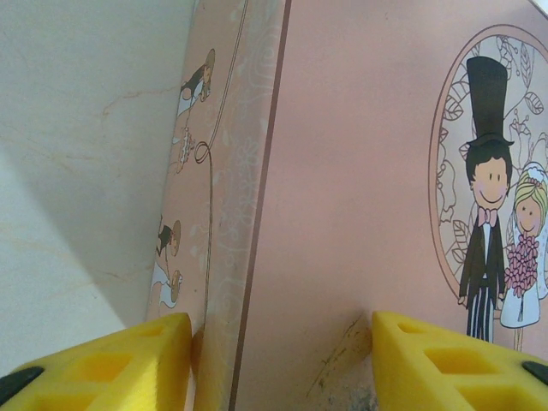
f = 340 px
measured fingertip distance to the tin @ column 360, row 171:
5 cm.
